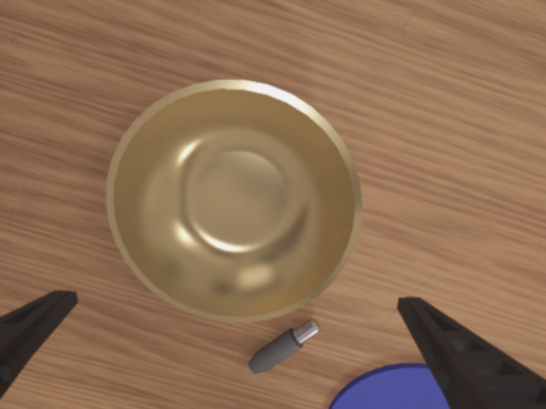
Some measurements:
Of the bowl at column 234, row 200 and the point at column 140, row 353, is the latter farther from the camera?
A) No B) Yes

B

I'm trying to figure out if the plug at column 283, row 346 or the point at column 135, row 17 is closer to the camera. Which?
A) the point at column 135, row 17 B) the plug at column 283, row 346

A

is the point at column 174, row 265 further away than 27cm from cam
A) No B) Yes

A

Depth of the point at column 222, row 10 from the viewer?
A) 15.0cm B) 27.8cm

A

Guess how far the point at column 318, row 327 is from the lens.
A) 18.7cm B) 13.4cm C) 26.3cm

A

